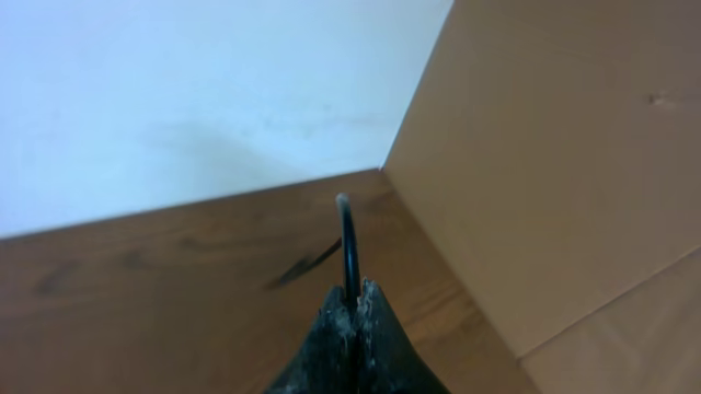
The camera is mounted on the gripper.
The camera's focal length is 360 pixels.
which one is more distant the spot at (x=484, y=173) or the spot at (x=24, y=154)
The spot at (x=484, y=173)
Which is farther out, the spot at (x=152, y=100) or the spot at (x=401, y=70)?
The spot at (x=401, y=70)
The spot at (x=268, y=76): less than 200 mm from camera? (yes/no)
No
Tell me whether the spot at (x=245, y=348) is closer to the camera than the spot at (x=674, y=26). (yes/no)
No
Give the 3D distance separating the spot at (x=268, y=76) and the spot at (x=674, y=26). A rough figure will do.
432 mm
